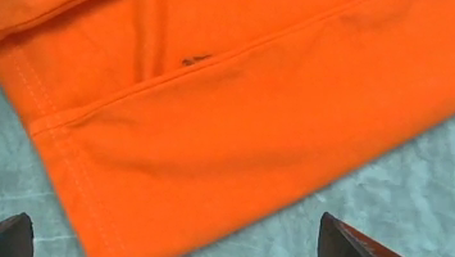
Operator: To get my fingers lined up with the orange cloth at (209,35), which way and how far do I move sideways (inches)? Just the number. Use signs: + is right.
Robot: 0.6
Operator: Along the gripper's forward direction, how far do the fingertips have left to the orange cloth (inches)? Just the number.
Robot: 5.7
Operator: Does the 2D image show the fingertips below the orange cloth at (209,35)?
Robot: yes
